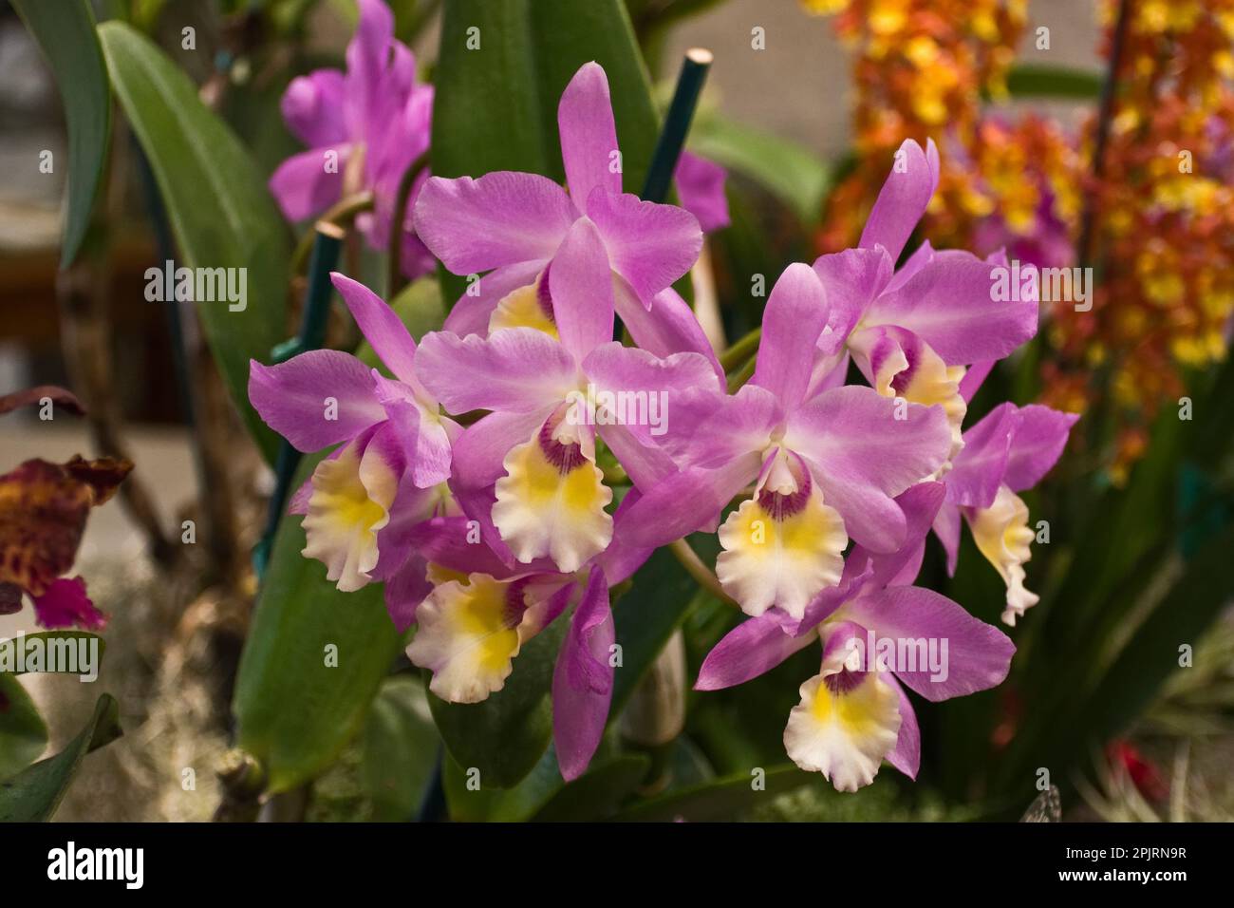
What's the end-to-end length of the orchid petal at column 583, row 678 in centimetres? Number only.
7.1

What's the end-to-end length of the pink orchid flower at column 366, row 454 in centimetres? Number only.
11.7

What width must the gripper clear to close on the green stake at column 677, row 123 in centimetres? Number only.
0.9

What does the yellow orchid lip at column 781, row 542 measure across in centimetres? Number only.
3.9

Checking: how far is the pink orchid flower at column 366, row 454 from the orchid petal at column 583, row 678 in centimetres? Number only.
10.2

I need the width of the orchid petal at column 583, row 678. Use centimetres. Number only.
2.0

